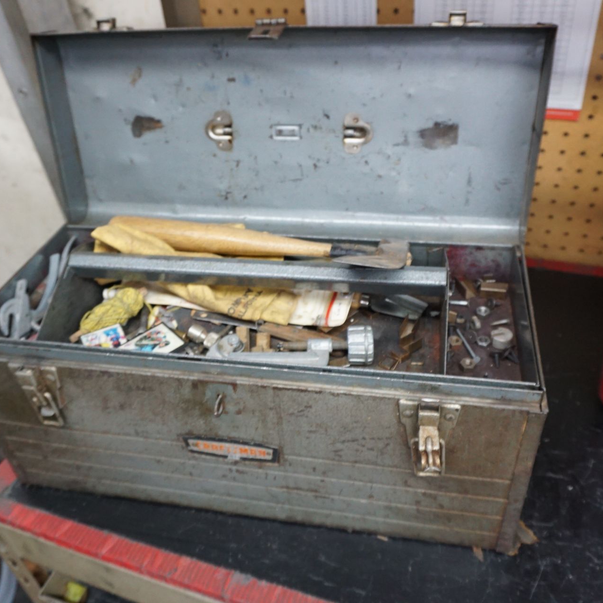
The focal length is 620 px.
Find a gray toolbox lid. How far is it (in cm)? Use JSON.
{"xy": [310, 87], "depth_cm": 61.8}
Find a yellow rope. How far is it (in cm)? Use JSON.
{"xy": [114, 310], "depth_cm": 62.2}
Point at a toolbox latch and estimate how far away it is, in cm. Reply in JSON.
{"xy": [428, 432], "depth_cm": 46.9}
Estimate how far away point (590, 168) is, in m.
0.708
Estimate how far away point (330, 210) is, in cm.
68.5
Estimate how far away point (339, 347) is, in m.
0.577
